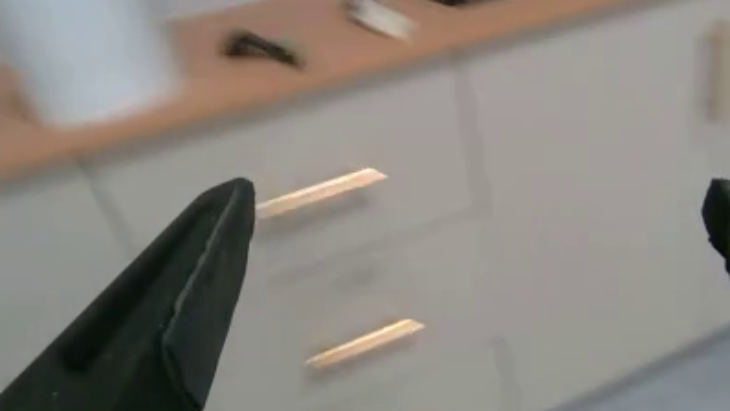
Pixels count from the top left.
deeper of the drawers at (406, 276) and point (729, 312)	Point (729, 312)
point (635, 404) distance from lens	1054 mm
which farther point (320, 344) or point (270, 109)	Point (320, 344)
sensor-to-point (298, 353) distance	744 mm
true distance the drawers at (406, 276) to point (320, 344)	134 mm
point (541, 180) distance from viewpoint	749 mm
